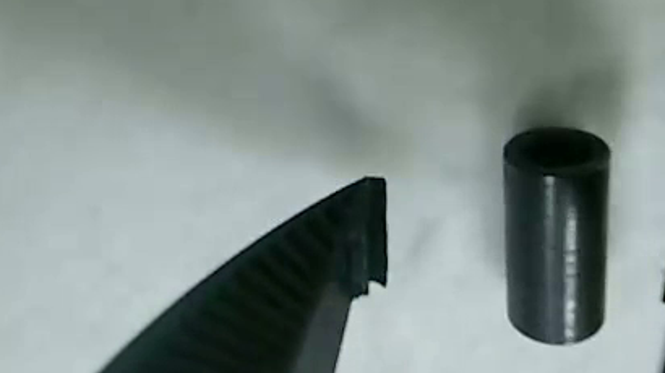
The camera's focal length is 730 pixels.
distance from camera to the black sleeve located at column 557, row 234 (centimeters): 13.1
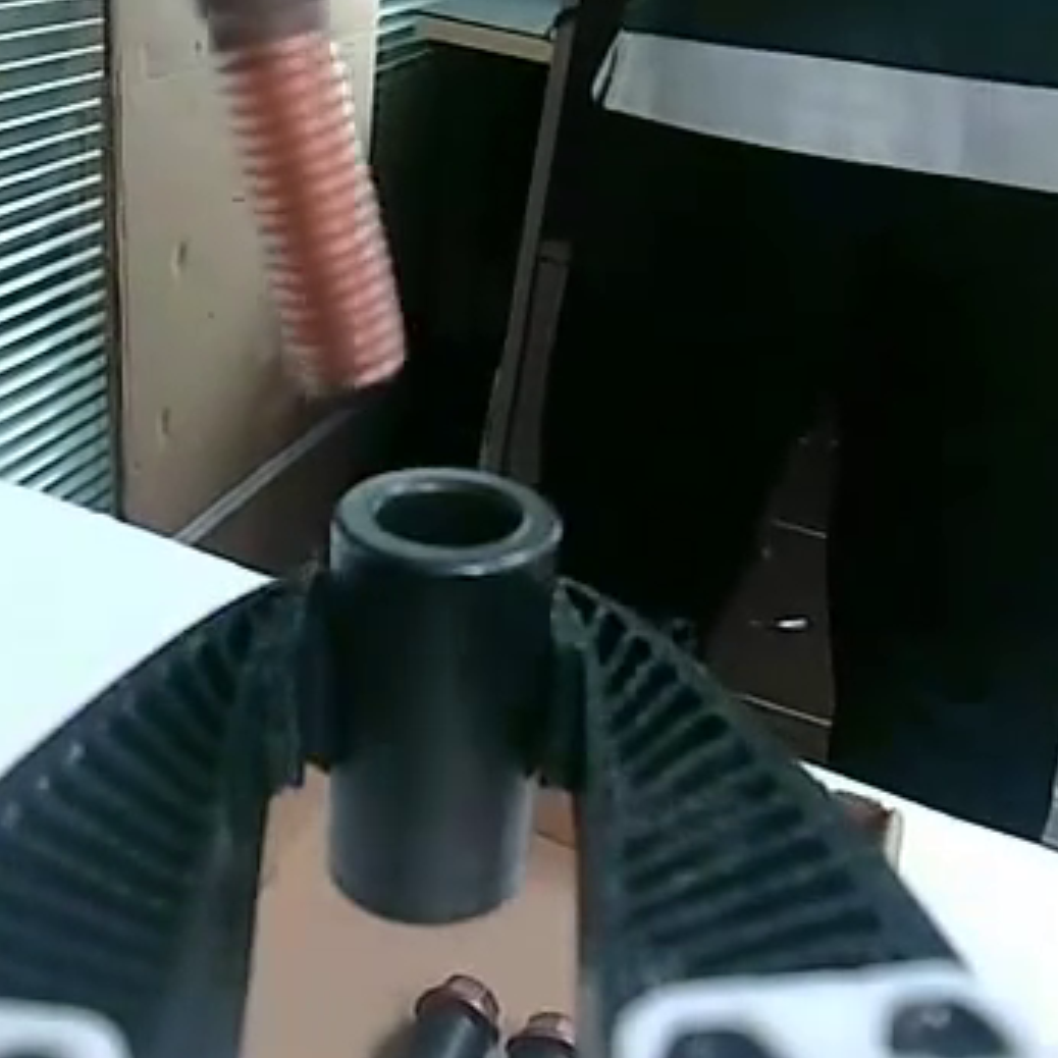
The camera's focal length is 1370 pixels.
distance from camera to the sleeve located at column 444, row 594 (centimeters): 12.7
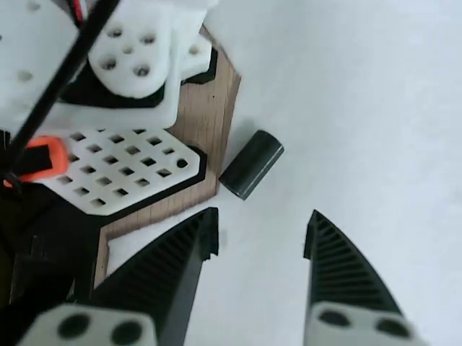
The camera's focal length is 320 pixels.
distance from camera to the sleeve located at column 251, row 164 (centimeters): 16.2
